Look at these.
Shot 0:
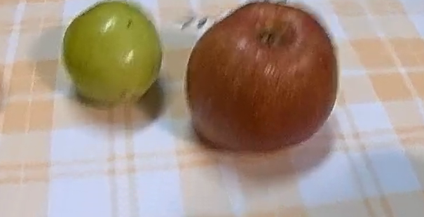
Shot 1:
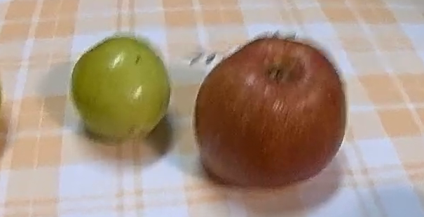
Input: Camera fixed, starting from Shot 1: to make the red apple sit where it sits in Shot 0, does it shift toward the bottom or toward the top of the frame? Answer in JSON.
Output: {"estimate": "toward the top"}
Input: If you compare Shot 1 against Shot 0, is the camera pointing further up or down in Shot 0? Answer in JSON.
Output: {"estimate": "down"}
